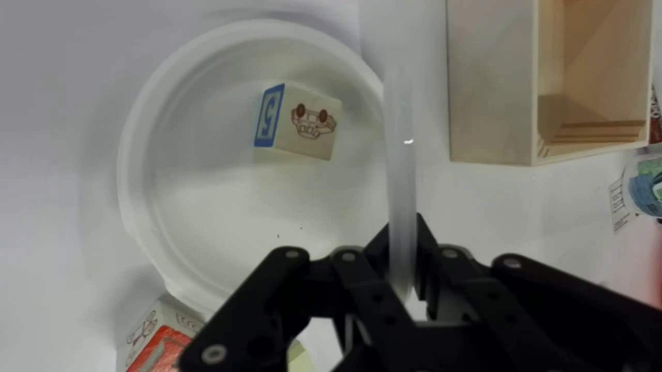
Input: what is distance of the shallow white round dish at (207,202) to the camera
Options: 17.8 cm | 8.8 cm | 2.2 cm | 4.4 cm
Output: 17.8 cm
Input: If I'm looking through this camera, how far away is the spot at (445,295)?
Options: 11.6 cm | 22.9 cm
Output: 11.6 cm
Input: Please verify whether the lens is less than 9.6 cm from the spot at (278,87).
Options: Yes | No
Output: No
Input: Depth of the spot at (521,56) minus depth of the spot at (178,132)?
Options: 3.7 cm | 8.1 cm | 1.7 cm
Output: 3.7 cm
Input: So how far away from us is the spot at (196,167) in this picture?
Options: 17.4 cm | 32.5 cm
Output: 17.4 cm
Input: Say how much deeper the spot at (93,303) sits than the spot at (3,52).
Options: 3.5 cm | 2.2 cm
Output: 2.2 cm
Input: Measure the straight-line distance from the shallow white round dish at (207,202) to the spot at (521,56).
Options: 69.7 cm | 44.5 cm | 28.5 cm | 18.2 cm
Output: 18.2 cm
